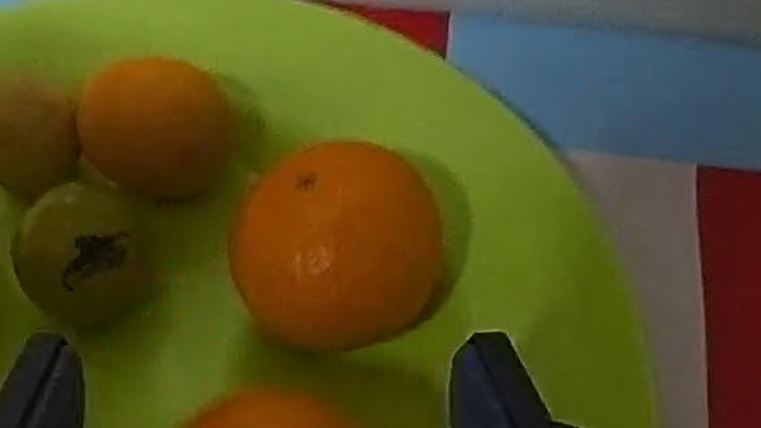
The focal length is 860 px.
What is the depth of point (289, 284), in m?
0.155
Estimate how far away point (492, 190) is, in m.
0.177
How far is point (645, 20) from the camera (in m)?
0.207
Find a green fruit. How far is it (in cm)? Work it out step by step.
Location: (79, 247)
Edges: (49, 192), (112, 319)
Size in the image = √((112 - 49)² + (319 - 192)²) = 142 px
Real size ≈ 2.8 cm
Distance = focal length · real size / size in the image = 860 · 2.8 / 142 = 17.0 cm
